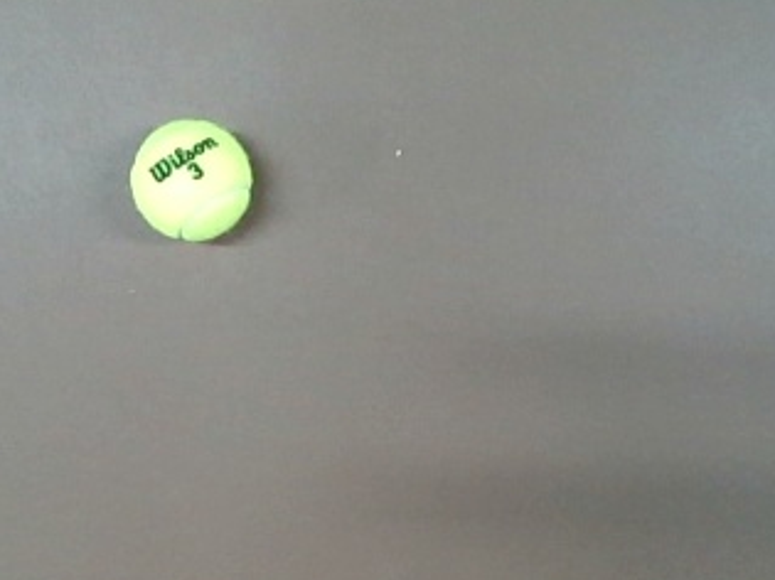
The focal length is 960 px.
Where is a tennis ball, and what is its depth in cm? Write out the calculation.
Pixel: (193, 168)
Opposite edges: (131, 181), (252, 181)
Apparent size = 252 - 131 = 121 px
Actual size ≈ 6.7 cm
Distance from the camera = focal length · actual size / apparent size = 960 · 6.7 / 121 = 53.2 cm
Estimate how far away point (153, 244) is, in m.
0.590
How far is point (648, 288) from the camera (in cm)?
58.3
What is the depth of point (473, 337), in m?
0.592
